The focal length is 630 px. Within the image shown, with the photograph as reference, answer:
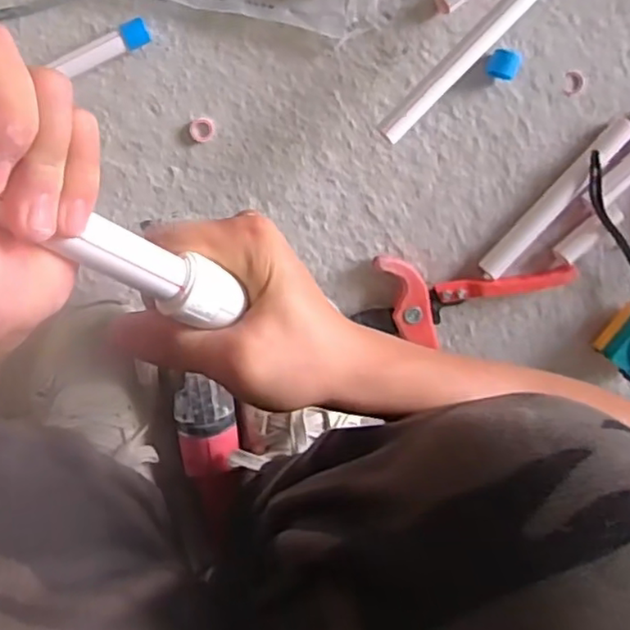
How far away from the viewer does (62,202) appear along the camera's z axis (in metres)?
0.210

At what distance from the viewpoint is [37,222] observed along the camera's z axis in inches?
7.91

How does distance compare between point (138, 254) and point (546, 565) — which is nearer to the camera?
point (546, 565)

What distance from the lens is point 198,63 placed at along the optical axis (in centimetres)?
51.7

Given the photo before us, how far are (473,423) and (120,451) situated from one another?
0.366 m

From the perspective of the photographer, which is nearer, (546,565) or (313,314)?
(546,565)

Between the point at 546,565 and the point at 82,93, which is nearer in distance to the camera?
the point at 546,565

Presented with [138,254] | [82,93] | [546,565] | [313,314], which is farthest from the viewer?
[82,93]

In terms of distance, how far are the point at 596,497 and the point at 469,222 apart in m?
0.445

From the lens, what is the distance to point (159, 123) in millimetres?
527

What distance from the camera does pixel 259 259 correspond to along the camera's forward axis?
0.932 ft

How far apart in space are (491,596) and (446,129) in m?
0.467

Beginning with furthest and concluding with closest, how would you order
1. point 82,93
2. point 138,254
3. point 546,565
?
1. point 82,93
2. point 138,254
3. point 546,565

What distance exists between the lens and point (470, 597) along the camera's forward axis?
0.616 feet

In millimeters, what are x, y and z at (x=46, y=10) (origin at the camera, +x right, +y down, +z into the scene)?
(-228, -259, 472)

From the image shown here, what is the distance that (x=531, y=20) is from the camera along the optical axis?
55.7cm

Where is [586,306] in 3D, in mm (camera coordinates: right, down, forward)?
(247, -18, 665)

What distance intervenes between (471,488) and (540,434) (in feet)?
0.088

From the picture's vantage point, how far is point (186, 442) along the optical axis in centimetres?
54.4

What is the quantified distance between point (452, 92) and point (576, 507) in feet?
1.502

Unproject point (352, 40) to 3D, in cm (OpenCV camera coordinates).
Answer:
(2.8, -24.3, 53.5)

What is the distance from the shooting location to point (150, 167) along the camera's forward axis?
538mm

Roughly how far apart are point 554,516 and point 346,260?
426mm
